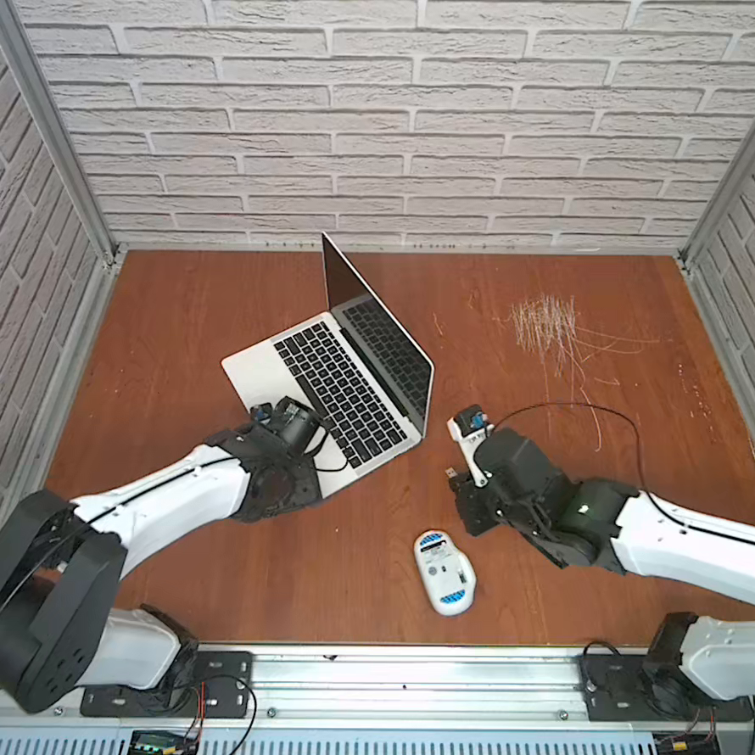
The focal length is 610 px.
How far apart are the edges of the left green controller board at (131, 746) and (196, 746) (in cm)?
8.3
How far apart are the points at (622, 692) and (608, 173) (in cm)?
82.0
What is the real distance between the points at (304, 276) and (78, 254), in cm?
43.0
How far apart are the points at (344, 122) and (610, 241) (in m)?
0.606
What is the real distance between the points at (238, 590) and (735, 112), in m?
1.080
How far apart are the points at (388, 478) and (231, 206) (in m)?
0.603
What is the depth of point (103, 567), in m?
0.433
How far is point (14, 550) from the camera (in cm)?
44.9
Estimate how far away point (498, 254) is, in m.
1.249
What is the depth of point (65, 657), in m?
0.430
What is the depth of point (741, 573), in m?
0.496
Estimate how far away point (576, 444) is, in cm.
97.4
